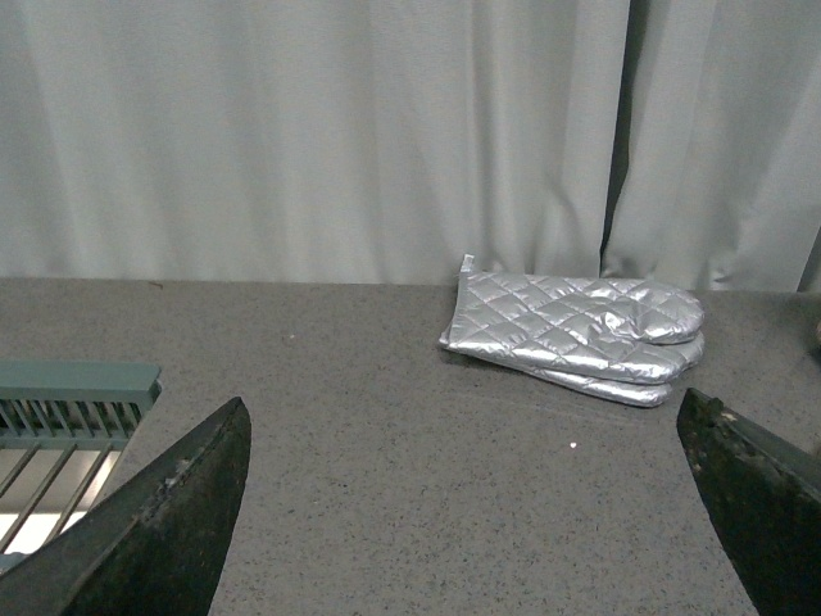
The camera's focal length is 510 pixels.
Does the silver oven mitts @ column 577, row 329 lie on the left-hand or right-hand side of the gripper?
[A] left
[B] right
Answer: [B]
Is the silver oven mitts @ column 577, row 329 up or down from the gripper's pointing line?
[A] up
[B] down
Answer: [B]
